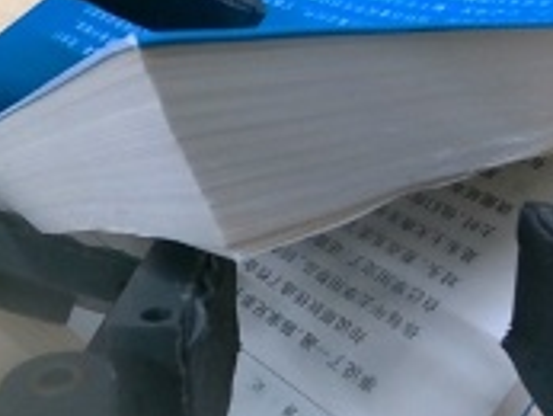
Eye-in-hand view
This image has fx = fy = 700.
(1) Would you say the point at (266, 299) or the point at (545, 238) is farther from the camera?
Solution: point at (266, 299)
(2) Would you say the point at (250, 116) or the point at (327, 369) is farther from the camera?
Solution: point at (327, 369)
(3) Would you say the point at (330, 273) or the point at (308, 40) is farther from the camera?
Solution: point at (330, 273)
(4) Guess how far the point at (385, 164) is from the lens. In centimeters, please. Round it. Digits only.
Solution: 9
